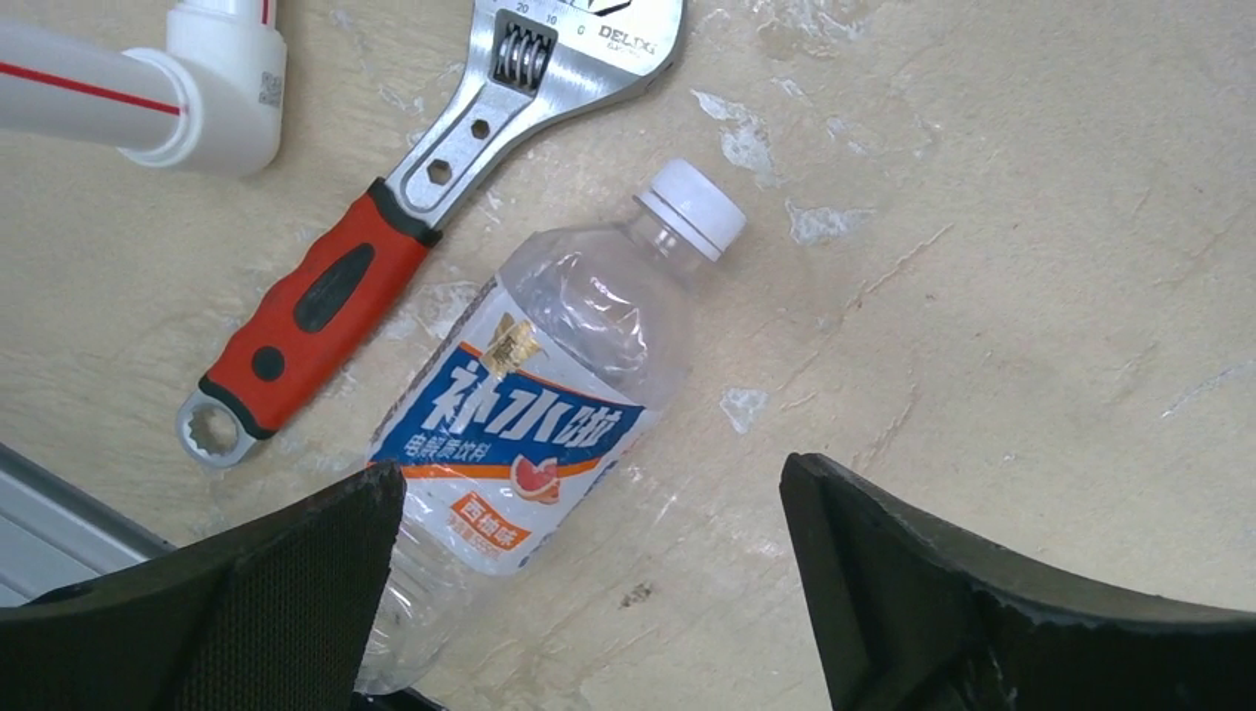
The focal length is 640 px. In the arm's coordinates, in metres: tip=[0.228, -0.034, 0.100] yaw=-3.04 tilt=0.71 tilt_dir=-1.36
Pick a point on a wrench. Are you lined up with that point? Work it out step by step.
Wrench: pixel (319, 304)
Spot straight below the gripper: (620, 428)
Gap right in the picture ≈ -0.112 m
Gap up in the picture ≈ 0.032 m
Picture right, in the arm's axes = (cos(yaw), sin(yaw)) = (cos(-3.04), sin(-3.04)) = (-0.995, -0.101)
Picture up, in the arm's axes = (-sin(yaw), cos(yaw)) = (0.101, -0.995)
Move = gap right × picture right + gap up × picture up = -0.112 × (-0.995, -0.101) + 0.032 × (0.101, -0.995) = (0.115, -0.021) m
Target = tip + move = (0.228, -0.034) + (0.115, -0.021) = (0.343, -0.055) m
Distance to move = √(0.115² + (-0.021)²) = 0.117 m
Lined up (within 0.02 m)? 0.117 ≥ 0.02, so no
